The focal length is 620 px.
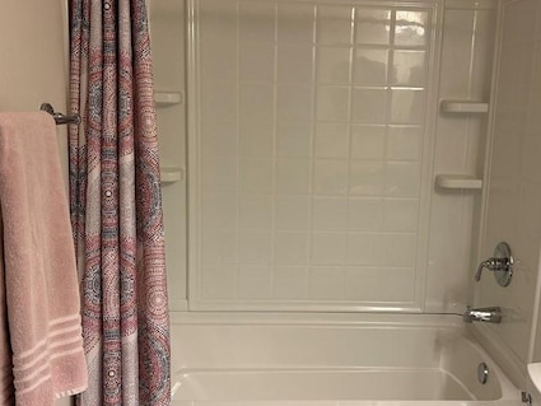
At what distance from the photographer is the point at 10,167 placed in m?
1.13

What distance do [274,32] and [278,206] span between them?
0.70 m

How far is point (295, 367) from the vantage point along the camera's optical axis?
2.59 metres

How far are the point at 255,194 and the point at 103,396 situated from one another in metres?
1.10

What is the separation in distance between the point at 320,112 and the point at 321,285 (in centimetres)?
73

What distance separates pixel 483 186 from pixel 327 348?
931 millimetres

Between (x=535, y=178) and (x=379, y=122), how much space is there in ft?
2.41

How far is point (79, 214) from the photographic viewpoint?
66.0 inches

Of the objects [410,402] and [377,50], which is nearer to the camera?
[410,402]

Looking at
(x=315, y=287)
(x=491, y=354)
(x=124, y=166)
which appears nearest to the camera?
(x=124, y=166)

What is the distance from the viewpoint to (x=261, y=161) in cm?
254

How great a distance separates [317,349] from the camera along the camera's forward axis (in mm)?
2592

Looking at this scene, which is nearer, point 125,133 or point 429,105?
point 125,133

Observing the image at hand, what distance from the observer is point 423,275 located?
8.63 ft

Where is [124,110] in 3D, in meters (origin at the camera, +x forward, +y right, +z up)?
(1.63, -0.38, 0.24)

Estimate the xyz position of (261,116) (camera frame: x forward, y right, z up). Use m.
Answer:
(2.52, -0.03, 0.35)

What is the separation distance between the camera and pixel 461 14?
245 cm

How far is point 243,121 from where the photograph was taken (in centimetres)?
251

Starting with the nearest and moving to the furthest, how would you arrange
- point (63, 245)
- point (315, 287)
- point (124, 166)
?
1. point (63, 245)
2. point (124, 166)
3. point (315, 287)

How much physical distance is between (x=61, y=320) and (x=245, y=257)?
52.8 inches

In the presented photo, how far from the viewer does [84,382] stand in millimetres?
1360

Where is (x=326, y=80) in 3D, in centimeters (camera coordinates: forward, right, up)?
(249, 23, 49)
